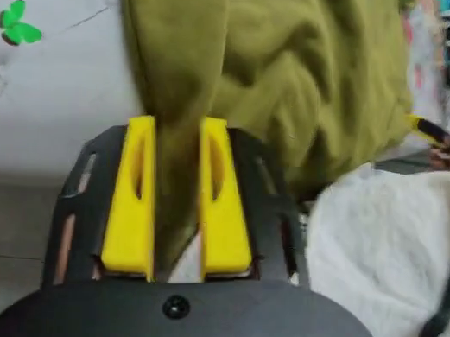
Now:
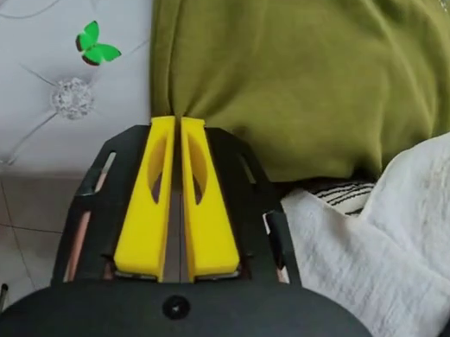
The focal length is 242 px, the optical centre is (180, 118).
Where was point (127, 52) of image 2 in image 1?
[49, 35]
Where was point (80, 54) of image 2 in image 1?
[0, 31]
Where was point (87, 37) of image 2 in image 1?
[11, 15]
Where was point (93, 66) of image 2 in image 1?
[11, 47]
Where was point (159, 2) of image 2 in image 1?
moved
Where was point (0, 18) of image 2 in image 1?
out of view
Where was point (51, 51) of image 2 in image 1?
out of view
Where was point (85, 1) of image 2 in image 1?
out of view
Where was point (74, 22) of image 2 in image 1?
out of view
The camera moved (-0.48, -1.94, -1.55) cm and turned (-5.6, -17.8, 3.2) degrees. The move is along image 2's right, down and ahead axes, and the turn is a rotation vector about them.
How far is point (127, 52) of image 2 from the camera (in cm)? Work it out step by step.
In image 1: (49, 35)
Lens distortion: too large to triangulate
Depth ≈ 18.4 cm
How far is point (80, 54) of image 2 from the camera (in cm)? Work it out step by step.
In image 1: (0, 31)
Lens distortion: too large to triangulate
Depth ≈ 18.1 cm
